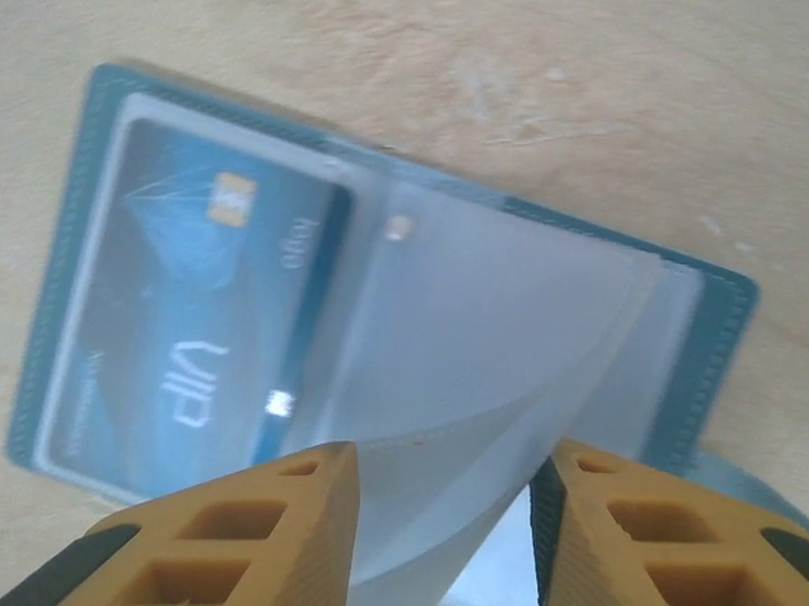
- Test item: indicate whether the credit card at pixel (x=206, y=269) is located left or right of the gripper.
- left
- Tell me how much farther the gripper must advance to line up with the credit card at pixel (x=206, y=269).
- 1.7 inches
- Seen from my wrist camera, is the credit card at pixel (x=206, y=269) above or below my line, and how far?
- up 0.6 inches
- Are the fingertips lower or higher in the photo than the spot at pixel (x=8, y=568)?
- higher
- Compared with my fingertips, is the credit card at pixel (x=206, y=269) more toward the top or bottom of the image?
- top
